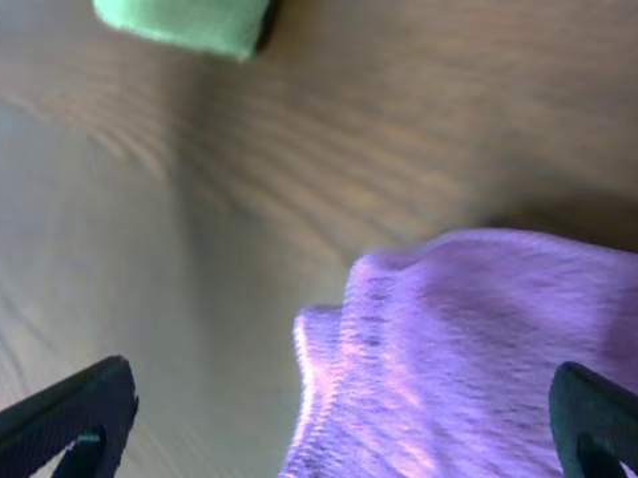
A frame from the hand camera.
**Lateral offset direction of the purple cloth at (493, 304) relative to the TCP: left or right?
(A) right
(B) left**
(A)

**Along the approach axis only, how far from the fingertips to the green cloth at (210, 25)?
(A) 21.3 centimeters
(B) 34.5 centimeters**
(A)

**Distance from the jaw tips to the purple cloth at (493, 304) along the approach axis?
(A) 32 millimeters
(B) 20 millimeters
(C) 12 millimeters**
(A)

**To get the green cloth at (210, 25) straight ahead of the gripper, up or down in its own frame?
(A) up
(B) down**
(A)

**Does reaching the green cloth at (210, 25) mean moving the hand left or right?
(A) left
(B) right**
(A)

